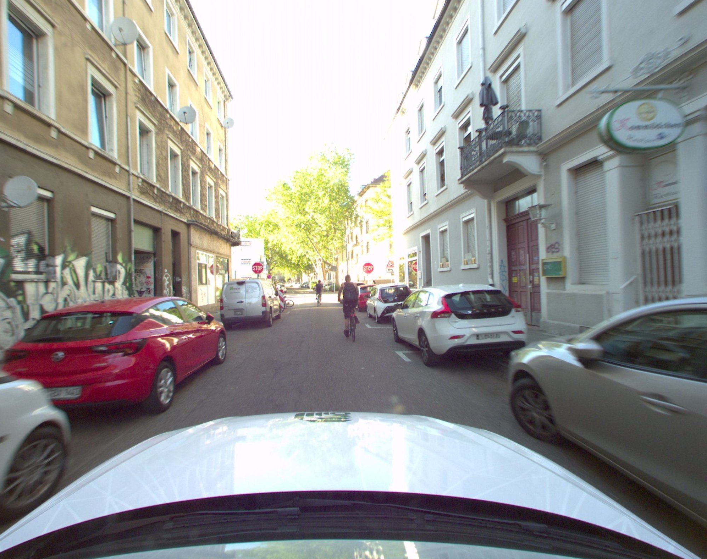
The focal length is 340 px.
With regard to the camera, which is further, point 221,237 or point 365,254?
point 365,254

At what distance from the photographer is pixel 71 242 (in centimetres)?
798

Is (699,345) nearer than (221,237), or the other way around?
(699,345)

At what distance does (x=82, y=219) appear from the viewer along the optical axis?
843cm

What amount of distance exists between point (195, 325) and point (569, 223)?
824cm

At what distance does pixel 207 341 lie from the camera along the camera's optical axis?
5931 mm

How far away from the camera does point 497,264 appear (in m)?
11.5

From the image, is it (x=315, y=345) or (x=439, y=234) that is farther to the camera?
(x=439, y=234)

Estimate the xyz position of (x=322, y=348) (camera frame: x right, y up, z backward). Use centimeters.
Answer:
(-76, -160, -804)

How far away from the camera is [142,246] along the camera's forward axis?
38.7 ft

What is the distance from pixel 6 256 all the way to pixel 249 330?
6805 millimetres

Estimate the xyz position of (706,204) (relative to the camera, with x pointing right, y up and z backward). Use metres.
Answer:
(5.19, 1.10, -5.72)

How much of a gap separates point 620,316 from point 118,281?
463 inches

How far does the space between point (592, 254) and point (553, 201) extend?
1596 mm

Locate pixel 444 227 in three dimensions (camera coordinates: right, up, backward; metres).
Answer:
(3.97, 2.28, -16.00)

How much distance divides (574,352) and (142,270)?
46.7 feet

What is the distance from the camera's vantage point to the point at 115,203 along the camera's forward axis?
9.90 m

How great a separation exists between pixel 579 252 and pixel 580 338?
6.48 metres

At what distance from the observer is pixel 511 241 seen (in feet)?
37.2

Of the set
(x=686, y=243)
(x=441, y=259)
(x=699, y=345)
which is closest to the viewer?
(x=699, y=345)

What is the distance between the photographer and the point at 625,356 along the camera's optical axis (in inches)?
105

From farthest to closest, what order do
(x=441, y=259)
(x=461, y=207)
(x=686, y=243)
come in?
(x=441, y=259), (x=461, y=207), (x=686, y=243)

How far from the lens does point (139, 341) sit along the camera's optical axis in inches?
149
